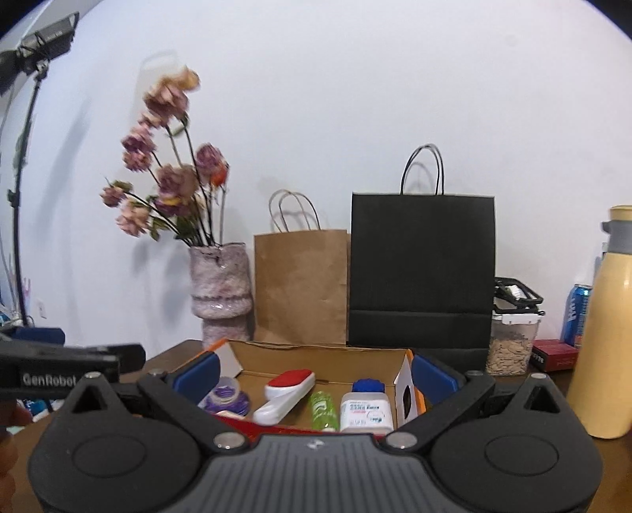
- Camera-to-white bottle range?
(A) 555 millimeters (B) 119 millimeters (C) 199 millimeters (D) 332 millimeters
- D
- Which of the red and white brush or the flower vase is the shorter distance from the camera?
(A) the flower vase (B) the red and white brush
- B
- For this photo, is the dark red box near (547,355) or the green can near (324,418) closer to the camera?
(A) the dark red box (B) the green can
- B
